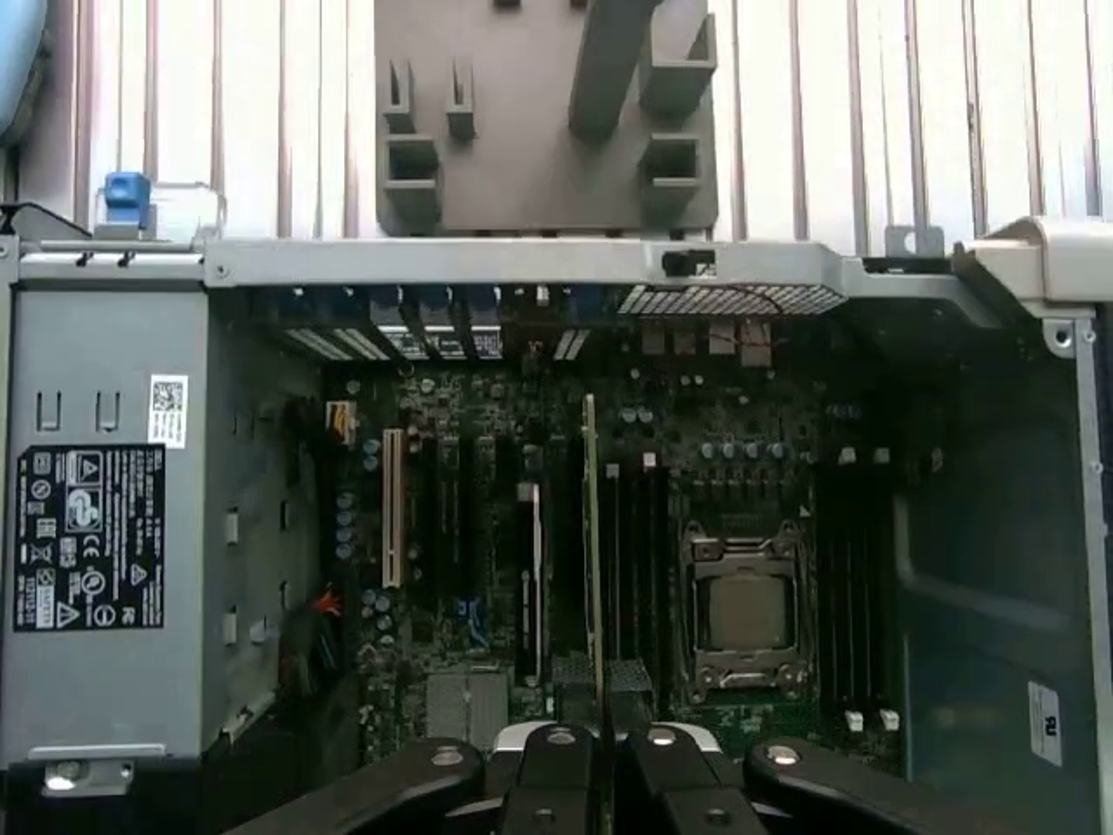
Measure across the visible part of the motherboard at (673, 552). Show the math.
True size ≈ 29.6 cm
Edges: (350, 565), (866, 545)
Size in the image = √((866 − 350)² + (565 − 545)²) = 516 px
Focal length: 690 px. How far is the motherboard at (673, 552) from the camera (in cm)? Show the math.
Depth = focal length × true size ÷ size in the image = 690 × 29.6 ÷ 516 = 39.6 cm
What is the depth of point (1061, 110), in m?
0.45
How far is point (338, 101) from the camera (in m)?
0.42
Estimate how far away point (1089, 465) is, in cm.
25.7
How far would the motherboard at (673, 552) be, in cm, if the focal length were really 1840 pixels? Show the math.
Depth = focal length × true size ÷ size in the image = 1840 × 29.6 ÷ 516 = 105.6 cm
